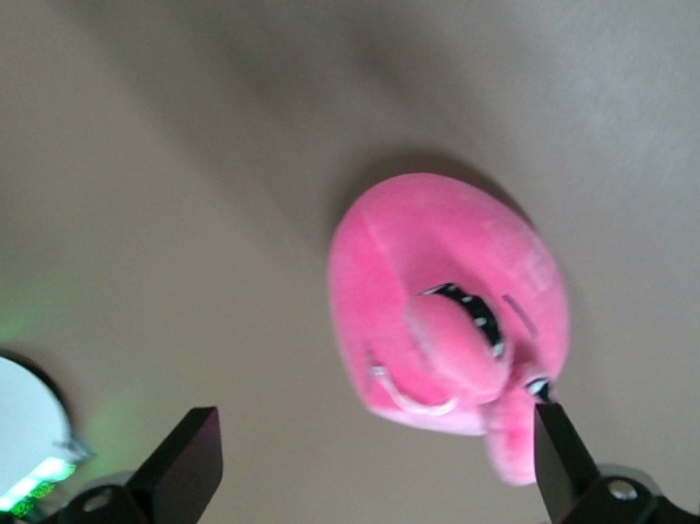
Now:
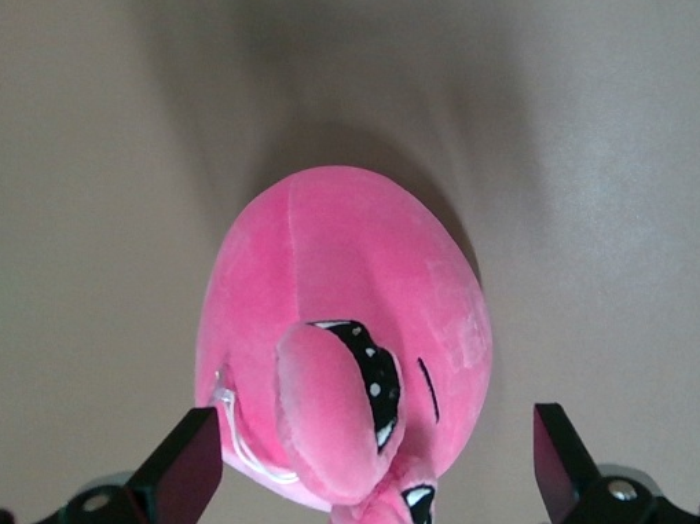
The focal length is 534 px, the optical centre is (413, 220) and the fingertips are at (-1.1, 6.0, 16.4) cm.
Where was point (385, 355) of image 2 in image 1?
[478, 300]
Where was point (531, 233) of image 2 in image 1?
[557, 171]
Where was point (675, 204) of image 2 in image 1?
[664, 104]
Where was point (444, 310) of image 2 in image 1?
[509, 254]
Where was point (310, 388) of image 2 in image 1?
[437, 332]
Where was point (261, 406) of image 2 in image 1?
[405, 369]
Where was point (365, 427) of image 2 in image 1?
[482, 346]
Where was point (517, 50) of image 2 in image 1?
[491, 34]
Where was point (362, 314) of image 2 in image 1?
[451, 277]
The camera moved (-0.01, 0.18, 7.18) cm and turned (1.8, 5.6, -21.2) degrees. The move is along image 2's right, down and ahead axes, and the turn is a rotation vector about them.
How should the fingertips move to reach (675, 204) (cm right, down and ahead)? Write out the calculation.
Match in image 1: (664, 104)
Lens distortion: small
With the camera's turn undone = (664, 104) rotated by (-1.8, -5.6, 21.2) degrees = (624, 210)
Disparity in x = 624 - 675 = -51 px
Pixels from centre = 624 - 413 = 211 px
Depth = (focal length * move right - pixels from centre * move ahead) / disparity = (534 * (-0.01) - 211 * 7.18) / (-51) = (-5.34 - 1514.98) / (-51) = -1520.32 / (-51) = 29.8 cm
Right of the camera ~ 14.8 cm
Down from the camera ~ -0.9 cm
From the fingertips = (right, down, depth) - fingertips = (14.8, -0.9, 29.8) - (-1.1, 6.0, 16.4) = (15.9, -6.9, 13.4) cm
Is that point where the fingertips would close? no
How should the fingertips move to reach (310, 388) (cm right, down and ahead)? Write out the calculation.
Match in image 1: (437, 332)
Lens distortion: small
With the camera's turn undone = (437, 332) rotated by (-1.8, -5.6, 21.2) degrees = (340, 341)
Disparity in y = 341 - 388 = -47 px
Pixels from centre = 341 - 220 = 121 px
Depth = (focal length * move down - pixels from centre * move ahead) / disparity = (534 * 0.18 - 121 * 7.18) / (-47) = (96.12 - 868.78) / (-47) = -772.66 / (-47) = 16.4 cm
Right of the camera = (x - centre x) * depth / focal length = (310 - 413) * 16.4 / 534 = -3.2 cm
Down from the camera = (y - centre y) * depth / focal length = (388 - 220) * 16.4 / 534 = 5.2 cm
From the fingertips = (right, down, depth) - fingertips = (-3.2, 5.2, 16.4) - (-1.1, 6.0, 16.4) = (-2.1, -0.8, 0.0) cm
Is that point where the fingertips would close? maybe
